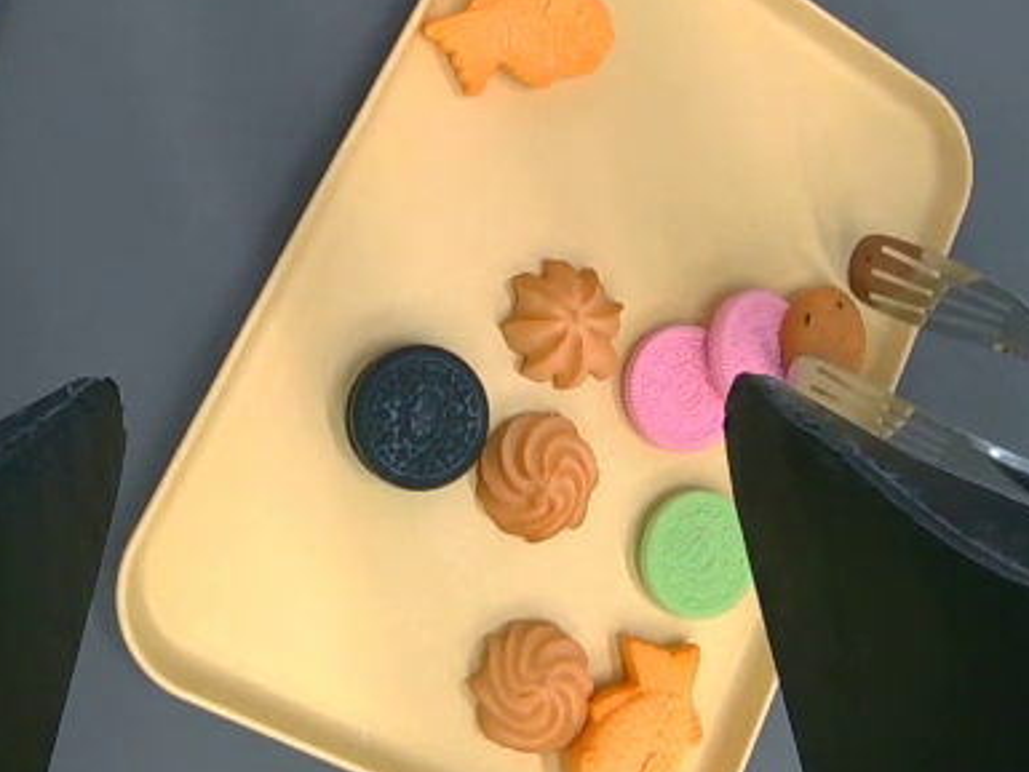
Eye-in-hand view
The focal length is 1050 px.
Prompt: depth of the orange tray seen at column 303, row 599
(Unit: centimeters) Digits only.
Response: 32.5

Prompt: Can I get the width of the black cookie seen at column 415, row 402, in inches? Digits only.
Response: 1.8

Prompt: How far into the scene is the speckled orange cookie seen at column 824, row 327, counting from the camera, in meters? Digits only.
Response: 0.371

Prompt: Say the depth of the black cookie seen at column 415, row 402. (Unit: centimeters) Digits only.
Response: 32.7

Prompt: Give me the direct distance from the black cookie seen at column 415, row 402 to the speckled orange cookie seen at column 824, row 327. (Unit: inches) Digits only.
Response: 6.0

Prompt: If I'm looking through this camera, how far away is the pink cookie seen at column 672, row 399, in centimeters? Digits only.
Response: 35.9

